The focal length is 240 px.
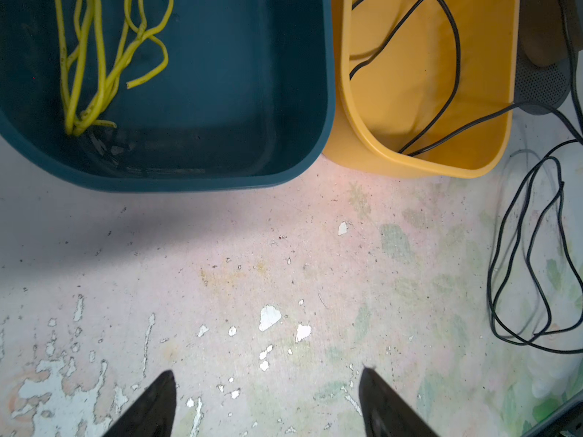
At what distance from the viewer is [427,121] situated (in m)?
0.28

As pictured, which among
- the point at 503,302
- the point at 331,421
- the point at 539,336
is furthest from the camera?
the point at 539,336

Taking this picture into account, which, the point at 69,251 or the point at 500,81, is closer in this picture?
the point at 69,251

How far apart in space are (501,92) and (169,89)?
10.37 inches

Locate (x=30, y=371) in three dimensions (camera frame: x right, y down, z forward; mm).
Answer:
(-164, 90, 130)

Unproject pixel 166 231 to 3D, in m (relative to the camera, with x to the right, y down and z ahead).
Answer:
(-0.091, 0.009, 0.169)

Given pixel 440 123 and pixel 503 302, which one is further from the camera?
pixel 503 302

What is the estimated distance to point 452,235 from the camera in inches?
11.66

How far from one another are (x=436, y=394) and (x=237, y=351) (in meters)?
0.24

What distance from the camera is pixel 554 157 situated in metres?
0.35

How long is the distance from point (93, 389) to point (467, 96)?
14.81 inches

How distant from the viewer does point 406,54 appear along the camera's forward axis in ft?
0.89

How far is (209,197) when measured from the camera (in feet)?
0.60

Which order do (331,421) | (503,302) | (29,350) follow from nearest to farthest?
(29,350) < (331,421) < (503,302)

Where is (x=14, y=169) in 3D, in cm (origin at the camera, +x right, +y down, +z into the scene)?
(-16.9, -2.9, 13.5)

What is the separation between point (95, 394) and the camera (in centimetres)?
14.4

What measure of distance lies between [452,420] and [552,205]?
1.001ft

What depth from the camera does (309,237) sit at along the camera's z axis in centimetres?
21.9

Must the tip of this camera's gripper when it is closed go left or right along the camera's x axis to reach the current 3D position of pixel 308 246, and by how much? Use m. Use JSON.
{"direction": "right", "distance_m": 0.025}

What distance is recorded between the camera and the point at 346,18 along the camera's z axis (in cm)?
16.0

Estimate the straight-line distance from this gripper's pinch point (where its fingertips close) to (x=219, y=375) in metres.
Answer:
0.12

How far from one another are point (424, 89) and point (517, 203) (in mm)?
197

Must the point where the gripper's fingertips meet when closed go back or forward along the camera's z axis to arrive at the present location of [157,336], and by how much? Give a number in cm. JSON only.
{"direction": "forward", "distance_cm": 7.3}

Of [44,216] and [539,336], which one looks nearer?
[44,216]

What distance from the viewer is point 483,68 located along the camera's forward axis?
0.801 ft

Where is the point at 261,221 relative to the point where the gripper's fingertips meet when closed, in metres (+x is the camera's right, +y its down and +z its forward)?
(-0.015, -0.055, 0.111)

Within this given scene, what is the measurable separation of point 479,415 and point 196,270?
0.38m
